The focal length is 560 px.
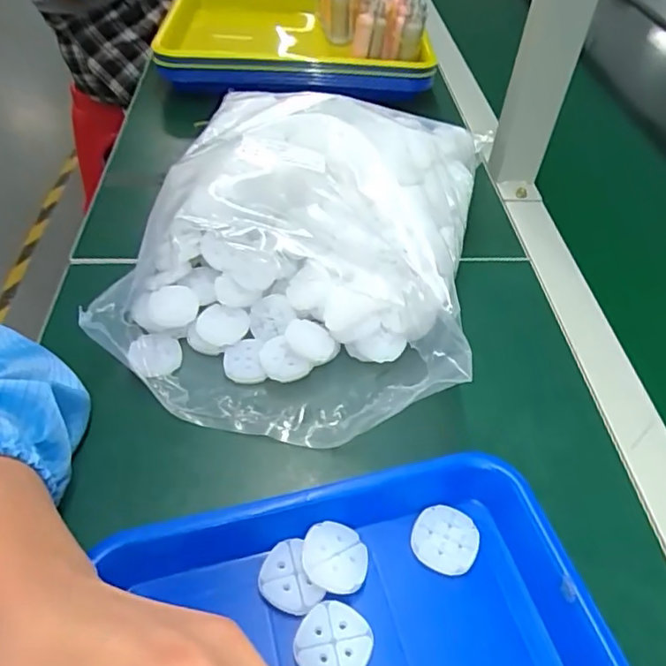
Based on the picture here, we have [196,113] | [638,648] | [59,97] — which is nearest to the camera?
[638,648]

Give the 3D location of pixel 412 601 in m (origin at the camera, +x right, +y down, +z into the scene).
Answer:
(0.042, 0.141, 0.292)

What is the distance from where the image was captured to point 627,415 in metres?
0.38

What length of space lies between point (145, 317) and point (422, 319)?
0.20 metres

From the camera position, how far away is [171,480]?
1.134 ft

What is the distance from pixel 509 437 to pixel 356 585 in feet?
0.47

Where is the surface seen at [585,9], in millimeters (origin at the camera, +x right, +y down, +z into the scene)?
(200, -257, 442)

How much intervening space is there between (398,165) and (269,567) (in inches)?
12.03

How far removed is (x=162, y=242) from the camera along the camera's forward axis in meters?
0.43

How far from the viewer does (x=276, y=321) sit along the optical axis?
416mm

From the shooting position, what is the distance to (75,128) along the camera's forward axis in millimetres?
1363

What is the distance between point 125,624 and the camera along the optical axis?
18.3cm

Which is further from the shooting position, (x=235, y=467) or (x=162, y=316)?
(x=162, y=316)

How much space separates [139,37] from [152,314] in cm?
106.4

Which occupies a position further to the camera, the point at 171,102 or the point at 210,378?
the point at 171,102

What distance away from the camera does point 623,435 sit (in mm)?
371

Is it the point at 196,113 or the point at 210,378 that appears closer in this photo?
the point at 210,378

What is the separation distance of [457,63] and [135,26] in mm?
779

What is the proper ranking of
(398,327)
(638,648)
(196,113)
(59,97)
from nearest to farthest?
(638,648)
(398,327)
(196,113)
(59,97)

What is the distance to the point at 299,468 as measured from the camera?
1.144ft

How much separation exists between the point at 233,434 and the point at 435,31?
23.59 inches

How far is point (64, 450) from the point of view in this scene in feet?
1.02

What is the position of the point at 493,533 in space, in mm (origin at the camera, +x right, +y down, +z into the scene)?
(91, 113, 315)
